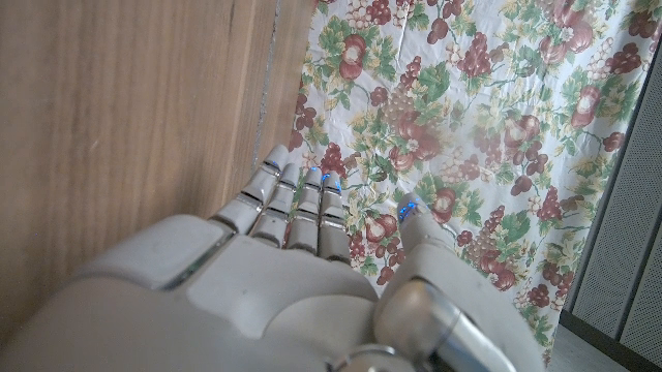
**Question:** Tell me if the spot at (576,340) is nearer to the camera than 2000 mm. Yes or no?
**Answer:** Yes.

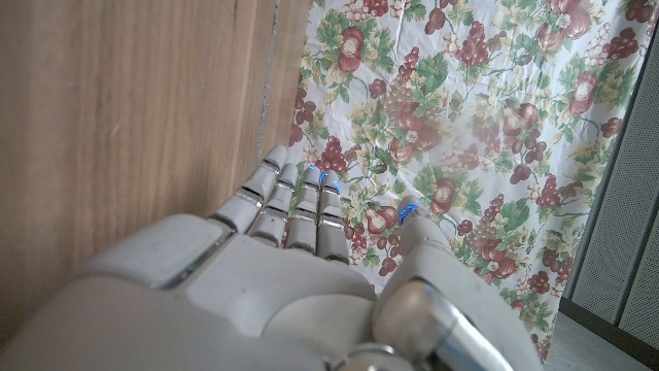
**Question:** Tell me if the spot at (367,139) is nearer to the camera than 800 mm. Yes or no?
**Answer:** Yes.

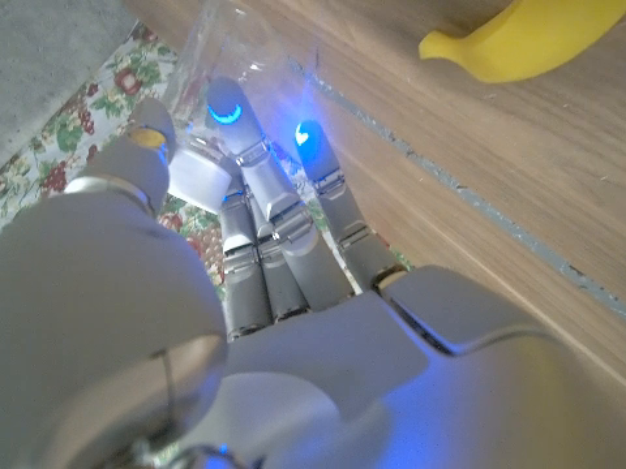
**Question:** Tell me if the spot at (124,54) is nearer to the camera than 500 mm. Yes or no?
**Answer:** No.

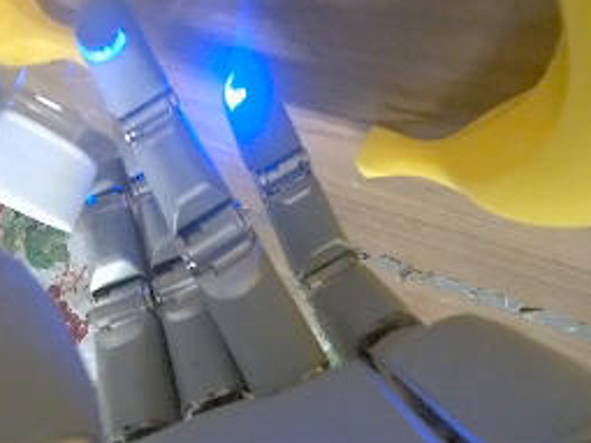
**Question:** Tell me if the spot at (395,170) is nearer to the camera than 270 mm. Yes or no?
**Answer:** Yes.

